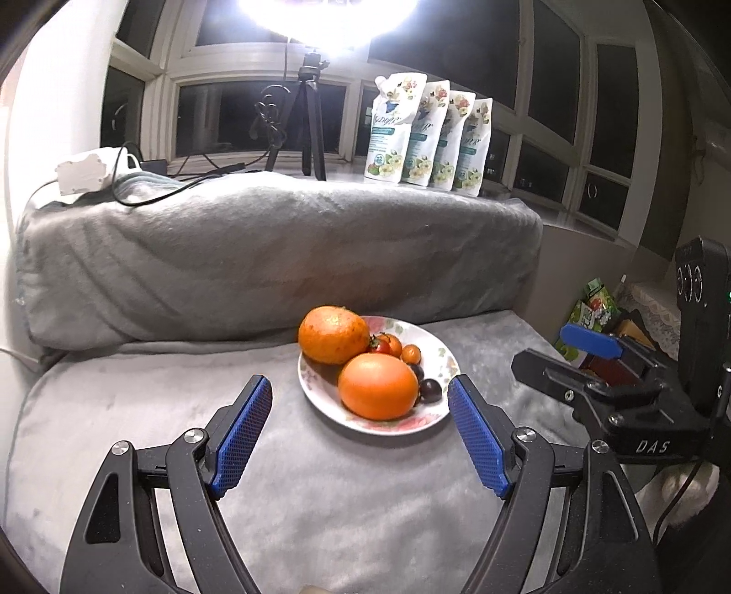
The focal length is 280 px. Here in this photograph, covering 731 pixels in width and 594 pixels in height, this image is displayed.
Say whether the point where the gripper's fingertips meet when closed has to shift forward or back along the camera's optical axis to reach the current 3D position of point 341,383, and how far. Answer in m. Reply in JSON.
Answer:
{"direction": "forward", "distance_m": 0.124}

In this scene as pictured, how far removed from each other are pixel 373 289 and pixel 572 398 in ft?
0.924

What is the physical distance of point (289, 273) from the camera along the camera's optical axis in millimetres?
301

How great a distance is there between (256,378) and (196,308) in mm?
229

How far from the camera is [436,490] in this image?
0.205m

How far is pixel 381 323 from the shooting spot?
0.373 m

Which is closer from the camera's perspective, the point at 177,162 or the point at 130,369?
the point at 130,369

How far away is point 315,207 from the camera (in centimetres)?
28.2

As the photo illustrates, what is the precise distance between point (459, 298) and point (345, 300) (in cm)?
19.4

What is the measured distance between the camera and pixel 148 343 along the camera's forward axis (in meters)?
0.291

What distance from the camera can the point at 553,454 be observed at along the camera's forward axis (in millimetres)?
63

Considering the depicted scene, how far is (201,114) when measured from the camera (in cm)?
73.4

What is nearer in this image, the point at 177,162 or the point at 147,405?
the point at 147,405

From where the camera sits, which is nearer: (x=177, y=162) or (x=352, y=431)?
(x=352, y=431)

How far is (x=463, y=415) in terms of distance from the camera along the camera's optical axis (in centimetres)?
9.9

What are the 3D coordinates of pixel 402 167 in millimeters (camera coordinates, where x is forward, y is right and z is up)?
(467, 78, 249)

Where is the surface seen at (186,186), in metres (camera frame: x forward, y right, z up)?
(0.247, -0.191, 0.129)

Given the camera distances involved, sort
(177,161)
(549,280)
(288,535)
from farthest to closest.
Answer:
1. (177,161)
2. (549,280)
3. (288,535)

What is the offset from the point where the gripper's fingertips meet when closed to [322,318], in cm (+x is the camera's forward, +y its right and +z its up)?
(14.1, -3.7, 2.1)

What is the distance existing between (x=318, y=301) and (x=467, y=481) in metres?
0.258

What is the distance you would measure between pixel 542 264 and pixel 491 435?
55.5 centimetres

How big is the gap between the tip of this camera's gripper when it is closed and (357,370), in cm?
12.3

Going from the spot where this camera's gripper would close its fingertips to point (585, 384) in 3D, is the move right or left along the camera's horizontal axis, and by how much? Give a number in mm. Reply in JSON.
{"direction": "right", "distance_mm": 102}

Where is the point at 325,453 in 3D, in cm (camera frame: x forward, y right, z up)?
(23.3, -3.2, -13.8)

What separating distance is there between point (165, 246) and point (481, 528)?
0.404 meters

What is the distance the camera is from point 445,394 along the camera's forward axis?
0.282 metres

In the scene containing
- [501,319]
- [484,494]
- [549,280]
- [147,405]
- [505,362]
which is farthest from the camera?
[549,280]
